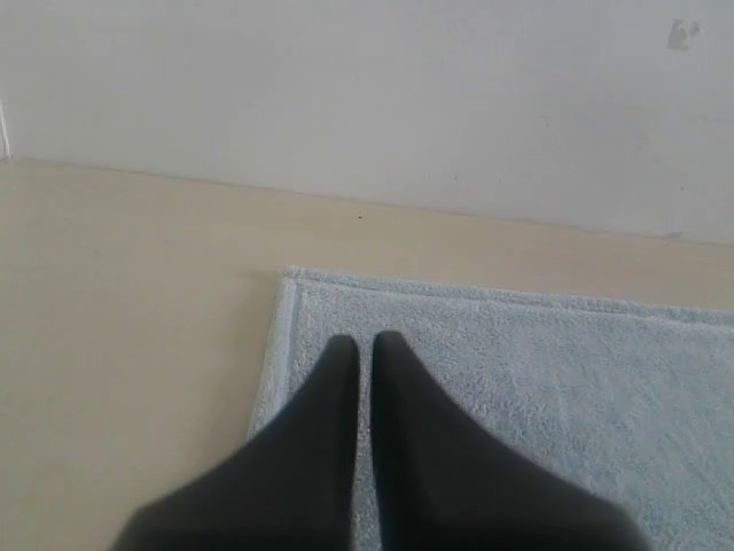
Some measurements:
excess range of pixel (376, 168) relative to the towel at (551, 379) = 0.245 meters
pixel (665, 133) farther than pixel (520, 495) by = 0.577 meters
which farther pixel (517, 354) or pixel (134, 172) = pixel (134, 172)
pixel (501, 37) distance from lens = 0.600 meters
